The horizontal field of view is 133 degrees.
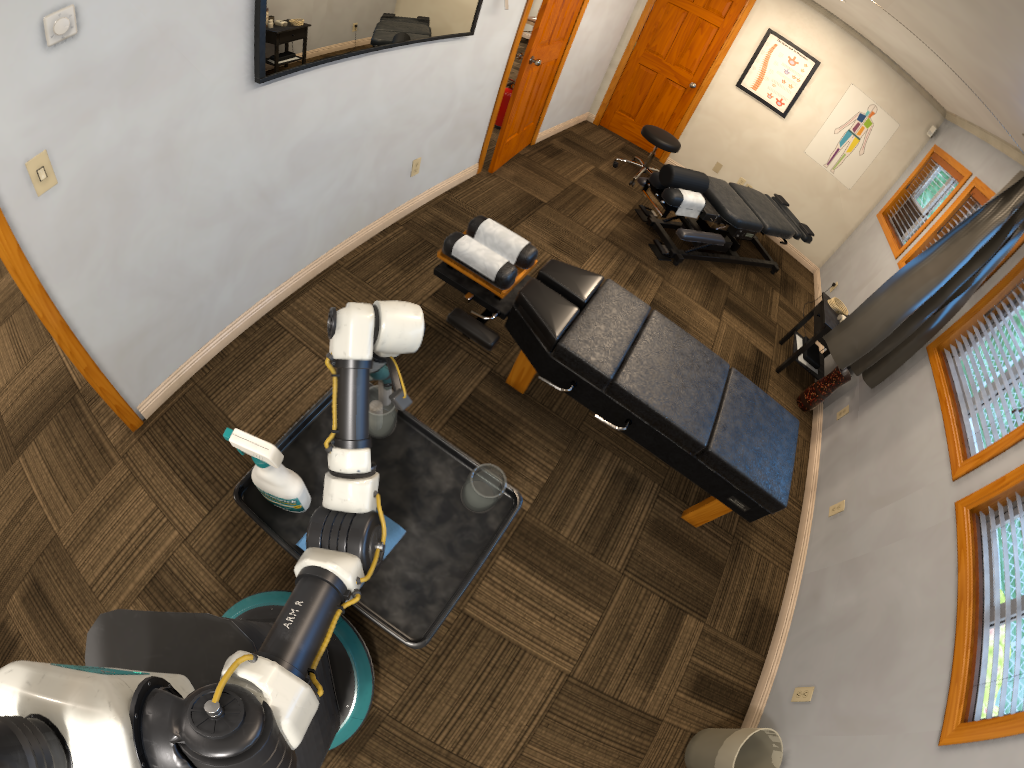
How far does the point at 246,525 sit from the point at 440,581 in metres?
1.06

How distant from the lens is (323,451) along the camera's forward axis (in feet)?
2.86

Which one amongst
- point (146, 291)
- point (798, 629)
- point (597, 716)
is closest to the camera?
point (146, 291)

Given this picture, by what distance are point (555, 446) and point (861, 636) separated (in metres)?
1.64

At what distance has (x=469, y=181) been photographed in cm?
288.4

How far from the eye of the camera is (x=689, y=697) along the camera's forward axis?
57.56 inches

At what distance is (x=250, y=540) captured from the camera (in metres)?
1.38

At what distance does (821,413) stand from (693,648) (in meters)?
1.91

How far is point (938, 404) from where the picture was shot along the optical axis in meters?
1.45

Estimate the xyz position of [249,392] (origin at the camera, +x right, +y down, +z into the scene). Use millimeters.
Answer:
(-1134, 37, 1678)

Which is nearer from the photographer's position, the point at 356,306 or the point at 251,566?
the point at 356,306

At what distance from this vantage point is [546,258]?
2632 mm

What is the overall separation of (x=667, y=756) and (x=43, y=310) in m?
2.76

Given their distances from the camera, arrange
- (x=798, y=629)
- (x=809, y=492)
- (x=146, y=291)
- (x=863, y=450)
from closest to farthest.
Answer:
1. (x=146, y=291)
2. (x=798, y=629)
3. (x=863, y=450)
4. (x=809, y=492)

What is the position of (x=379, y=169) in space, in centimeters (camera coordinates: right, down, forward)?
(-67.8, -109.7, 200.8)

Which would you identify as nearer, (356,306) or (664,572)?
(356,306)

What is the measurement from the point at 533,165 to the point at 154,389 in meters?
3.04

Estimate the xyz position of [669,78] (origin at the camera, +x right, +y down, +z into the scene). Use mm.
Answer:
(1540, -2988, 3410)

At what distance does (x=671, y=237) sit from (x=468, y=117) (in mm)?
1827

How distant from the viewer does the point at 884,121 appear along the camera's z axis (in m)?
2.47

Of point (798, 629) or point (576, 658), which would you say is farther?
point (798, 629)

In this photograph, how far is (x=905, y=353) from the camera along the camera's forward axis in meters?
1.83

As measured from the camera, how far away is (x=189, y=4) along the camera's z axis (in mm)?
642
